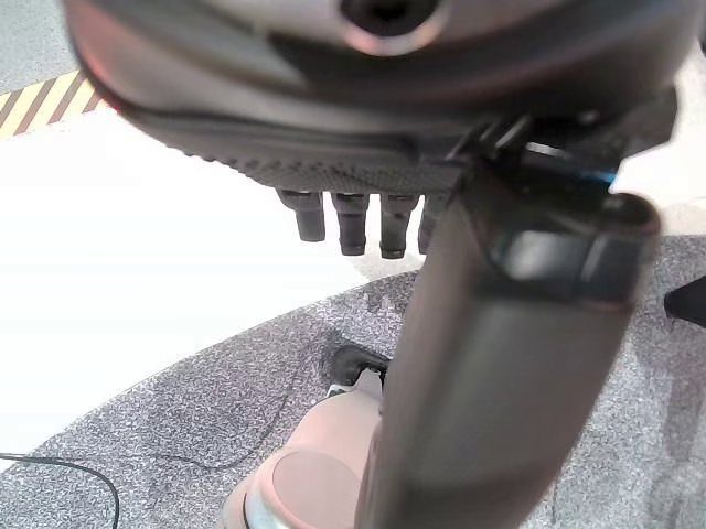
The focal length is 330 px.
Seen from the camera, the spot at pixel (146, 400) lies at a depth of 20.1in.
Seen from the camera, the spot at pixel (276, 357) lies at a depth of 20.5in.
Seen from the camera, the spot at pixel (534, 164) lies at a depth of 2.2in.
Seen from the camera, the spot at pixel (257, 288) lies at a depth of 20.8in.
Seen from the camera, the spot at pixel (142, 385) lies at a depth of 20.2in.
Seen from the camera, the spot at pixel (351, 223) lies at a depth of 7.2in.
The spot at pixel (353, 337) appears at a camera distance of 20.7in.
